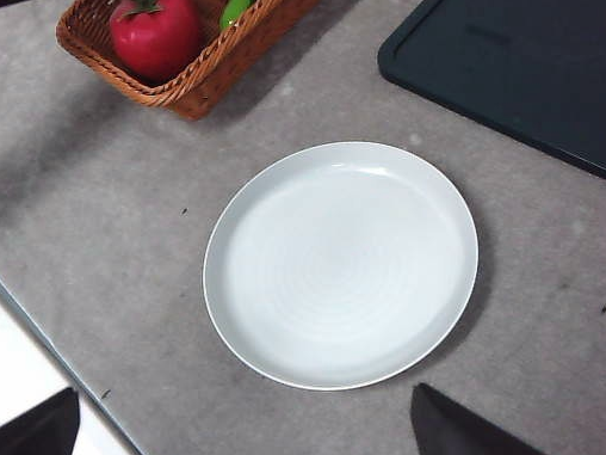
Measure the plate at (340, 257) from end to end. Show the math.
Real size ≈ 18.5 cm
Edge pixels: (203, 278), (477, 253)
Size in pixels = √((477 − 203)² + (278 − 253)²) = 275 px
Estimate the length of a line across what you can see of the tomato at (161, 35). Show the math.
Real size ≈ 7.7 cm
Edge pixels: (111, 35), (202, 35)
Size in pixels = 202 − 111 = 91 px
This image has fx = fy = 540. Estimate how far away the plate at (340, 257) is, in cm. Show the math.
Depth = focal length × real size ÷ size in pixels = 540 × 18.5 ÷ 275 = 36.3 cm
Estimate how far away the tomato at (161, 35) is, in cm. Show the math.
Depth = focal length × real size ÷ size in pixels = 540 × 7.7 ÷ 91 = 45.7 cm
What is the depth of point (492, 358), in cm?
32.1
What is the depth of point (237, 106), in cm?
47.6
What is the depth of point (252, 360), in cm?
35.7
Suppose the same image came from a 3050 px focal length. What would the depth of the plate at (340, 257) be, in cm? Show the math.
Depth = focal length × real size ÷ size in pixels = 3050 × 18.5 ÷ 275 = 205.2 cm
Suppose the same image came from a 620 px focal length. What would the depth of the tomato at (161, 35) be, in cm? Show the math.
Depth = focal length × real size ÷ size in pixels = 620 × 7.7 ÷ 91 = 52.5 cm
